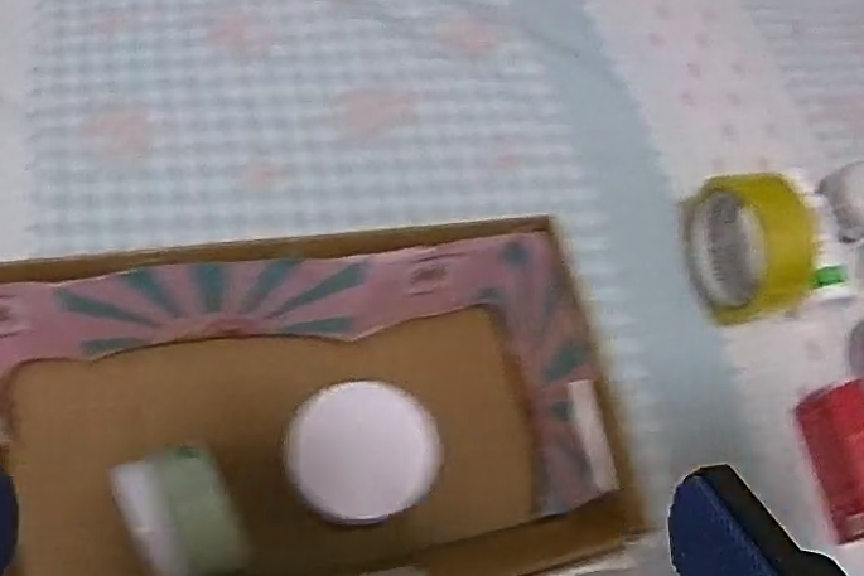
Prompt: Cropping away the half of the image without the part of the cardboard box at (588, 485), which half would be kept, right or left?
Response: Right

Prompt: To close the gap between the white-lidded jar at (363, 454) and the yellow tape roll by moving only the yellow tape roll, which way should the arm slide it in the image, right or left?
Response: Left

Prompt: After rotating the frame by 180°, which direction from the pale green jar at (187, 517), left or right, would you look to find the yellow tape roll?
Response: Left

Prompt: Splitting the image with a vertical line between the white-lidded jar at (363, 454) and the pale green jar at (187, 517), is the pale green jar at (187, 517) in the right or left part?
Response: Left

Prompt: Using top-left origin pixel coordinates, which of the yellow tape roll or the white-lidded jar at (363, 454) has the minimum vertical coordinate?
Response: The yellow tape roll

